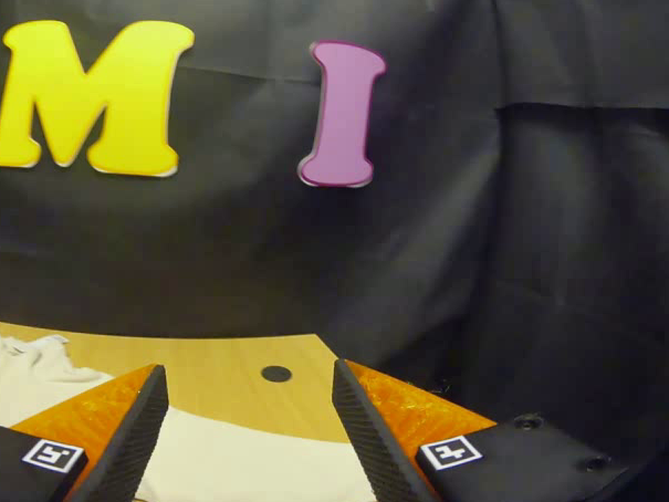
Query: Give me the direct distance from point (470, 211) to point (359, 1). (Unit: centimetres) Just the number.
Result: 61.8
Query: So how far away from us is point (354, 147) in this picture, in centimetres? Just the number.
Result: 69.0
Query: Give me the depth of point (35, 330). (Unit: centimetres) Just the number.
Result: 48.8
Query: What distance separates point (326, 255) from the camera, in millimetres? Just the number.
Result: 727
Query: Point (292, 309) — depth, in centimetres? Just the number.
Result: 73.1
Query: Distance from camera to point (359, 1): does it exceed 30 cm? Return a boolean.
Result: true
